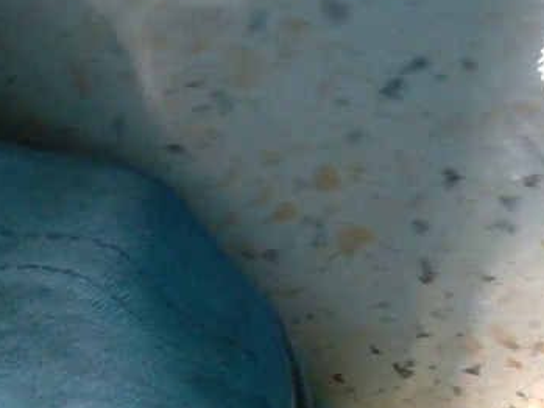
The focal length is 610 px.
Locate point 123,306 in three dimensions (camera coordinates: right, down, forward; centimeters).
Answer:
(-1.8, 1.2, 7.4)

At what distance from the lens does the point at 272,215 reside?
0.232ft

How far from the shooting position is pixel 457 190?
0.066 metres

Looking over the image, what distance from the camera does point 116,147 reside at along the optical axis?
68 millimetres

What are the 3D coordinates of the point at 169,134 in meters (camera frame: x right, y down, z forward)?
(-0.011, -0.007, 0.066)

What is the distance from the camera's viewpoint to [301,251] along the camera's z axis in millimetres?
73

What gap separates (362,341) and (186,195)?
0.030 m

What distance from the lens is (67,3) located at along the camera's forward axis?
6.0cm

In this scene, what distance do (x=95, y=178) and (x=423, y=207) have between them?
3.6cm

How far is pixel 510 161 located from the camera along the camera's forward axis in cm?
6.4

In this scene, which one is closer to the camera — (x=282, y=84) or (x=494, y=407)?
(x=282, y=84)

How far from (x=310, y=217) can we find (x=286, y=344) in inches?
0.73

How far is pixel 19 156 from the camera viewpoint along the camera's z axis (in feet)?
0.216

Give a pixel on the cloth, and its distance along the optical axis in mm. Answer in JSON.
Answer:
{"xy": [11, 365], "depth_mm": 80}

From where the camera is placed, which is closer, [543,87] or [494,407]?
[543,87]

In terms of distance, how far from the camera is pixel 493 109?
6.1 centimetres
